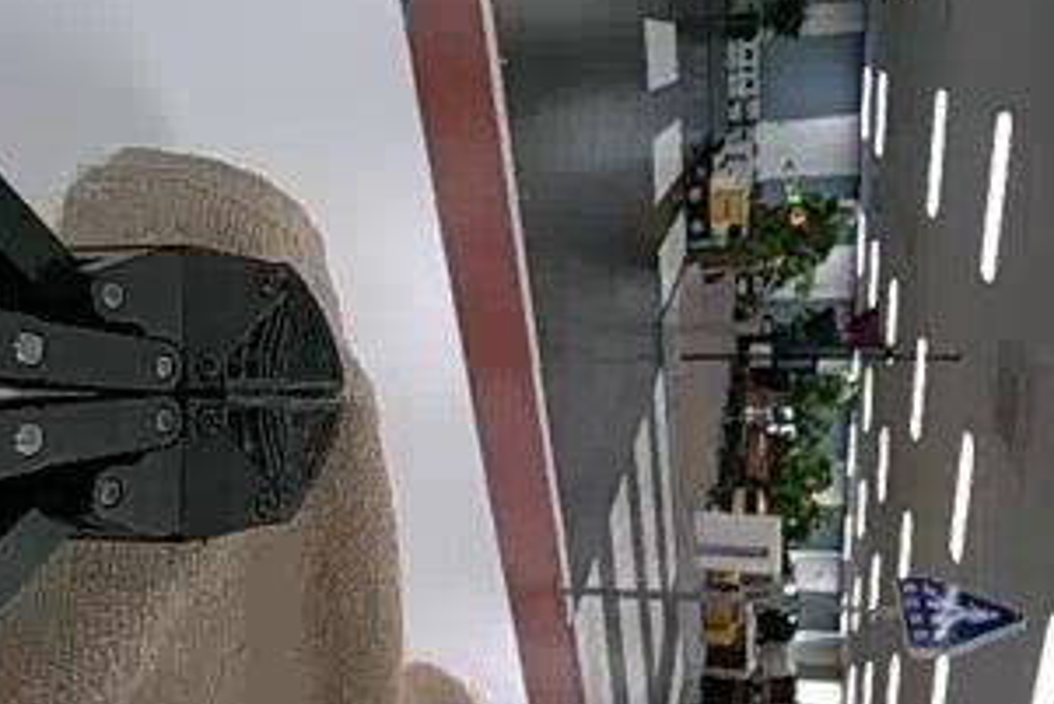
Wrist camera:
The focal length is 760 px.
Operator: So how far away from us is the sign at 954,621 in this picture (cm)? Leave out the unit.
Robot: 312.8
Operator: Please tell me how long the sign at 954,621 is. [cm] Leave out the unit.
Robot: 47.0
